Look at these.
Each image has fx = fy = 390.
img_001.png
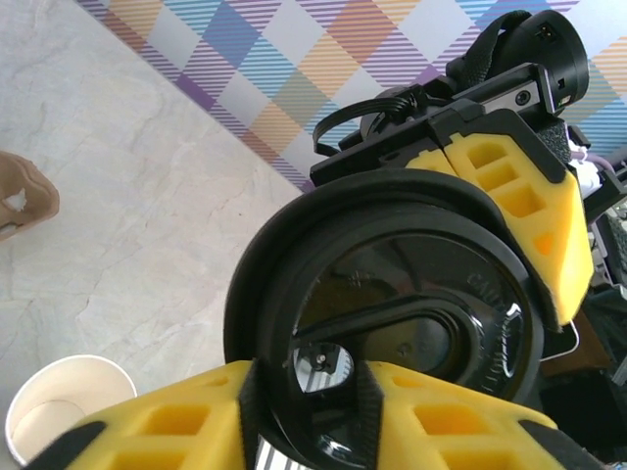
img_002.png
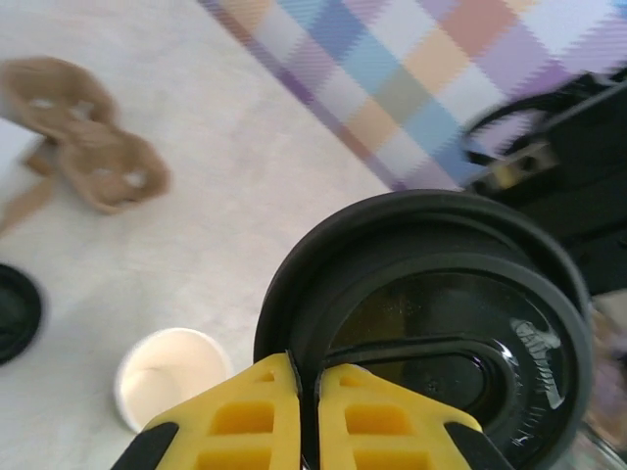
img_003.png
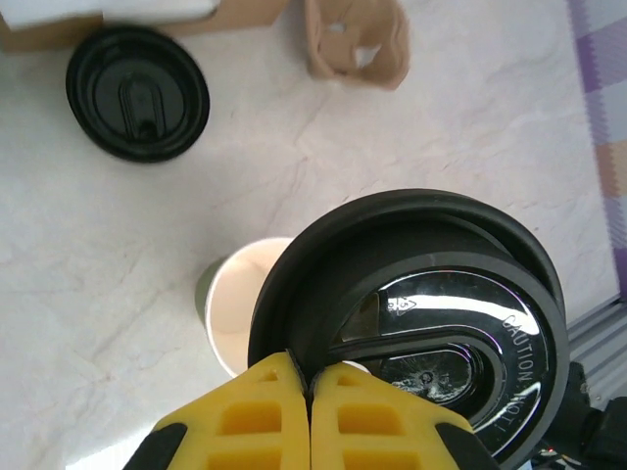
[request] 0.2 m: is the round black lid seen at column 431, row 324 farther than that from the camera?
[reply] no
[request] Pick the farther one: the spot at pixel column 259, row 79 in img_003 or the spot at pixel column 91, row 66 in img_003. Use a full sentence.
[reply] Depth comparison of the spot at pixel column 259, row 79 in img_003 and the spot at pixel column 91, row 66 in img_003: the farther is the spot at pixel column 259, row 79 in img_003.
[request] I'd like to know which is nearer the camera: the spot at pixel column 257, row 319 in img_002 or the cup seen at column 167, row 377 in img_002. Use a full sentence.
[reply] The spot at pixel column 257, row 319 in img_002 and the cup seen at column 167, row 377 in img_002 differ in depth, and the closer of them is the cup seen at column 167, row 377 in img_002.
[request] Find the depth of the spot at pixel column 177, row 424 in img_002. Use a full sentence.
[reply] The depth at the spot at pixel column 177, row 424 in img_002 is 0.064 m.
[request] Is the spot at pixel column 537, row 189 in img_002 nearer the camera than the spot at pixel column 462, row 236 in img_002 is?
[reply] no
